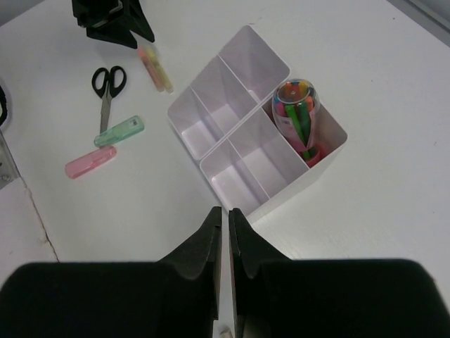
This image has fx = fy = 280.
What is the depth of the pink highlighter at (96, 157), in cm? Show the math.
True span ≈ 8.7 cm
Edge pixels: (66, 173), (115, 148)
Span in the image = √((115 − 66)² + (173 − 148)²) = 55 px
Distance = focal length × true span / span in the image = 280 × 8.7 / 55 = 44.3 cm
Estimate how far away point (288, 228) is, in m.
0.388
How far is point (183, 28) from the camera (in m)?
0.520
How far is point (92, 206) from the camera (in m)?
0.430
